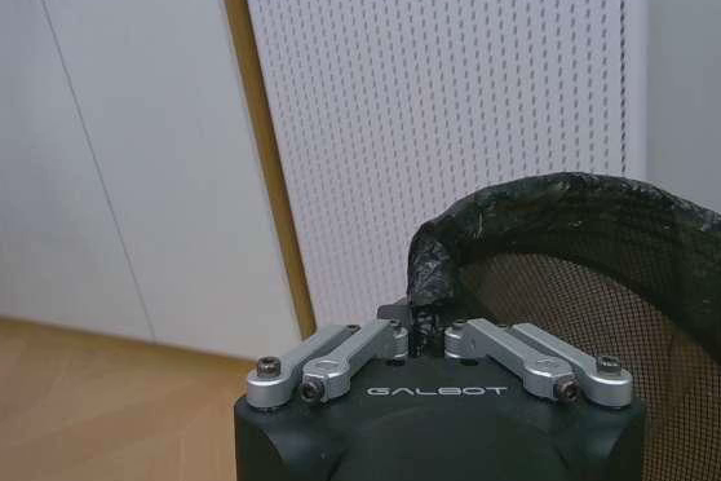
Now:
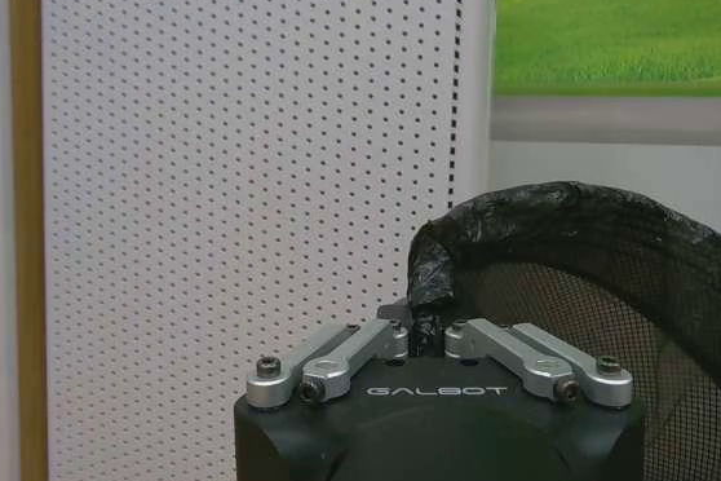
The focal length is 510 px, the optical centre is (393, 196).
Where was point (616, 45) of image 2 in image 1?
out of view
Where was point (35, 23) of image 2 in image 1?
out of view
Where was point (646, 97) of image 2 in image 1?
out of view
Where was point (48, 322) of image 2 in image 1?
[291, 198]
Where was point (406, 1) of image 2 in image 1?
out of view
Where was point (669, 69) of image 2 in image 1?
out of view
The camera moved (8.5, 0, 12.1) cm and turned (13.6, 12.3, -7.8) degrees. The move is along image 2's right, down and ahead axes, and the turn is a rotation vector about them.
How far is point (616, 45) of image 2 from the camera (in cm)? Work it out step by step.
In image 1: out of view, so can't triangulate
Depth ≈ 90.1 cm
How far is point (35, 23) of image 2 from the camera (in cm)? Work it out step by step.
In image 1: out of view, so can't triangulate
Depth ≈ 62.1 cm
